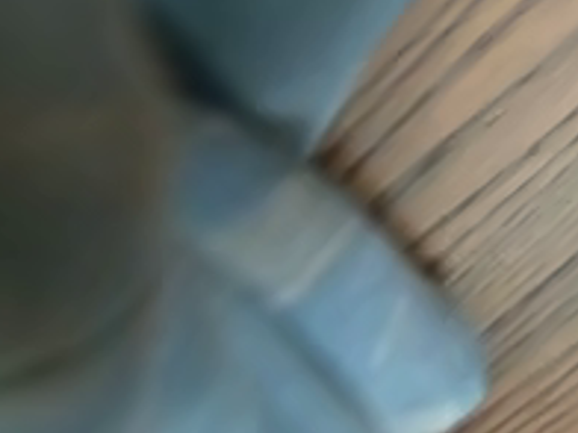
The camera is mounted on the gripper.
Question: How far from the point at 222,30 is the point at 86,98 in cm?
Answer: 2.1 cm

Question: Depth estimate for the point at 222,30, please. I need it in cm.
Answer: 13.4 cm

Question: distance camera the point at 470,340
I need it in cm.
Answer: 17.0 cm

Question: Say the depth of the point at 86,98. I need it in cm.
Answer: 13.3 cm

Question: Farther one, the point at 414,222 or the point at 95,145?
Answer: The point at 414,222

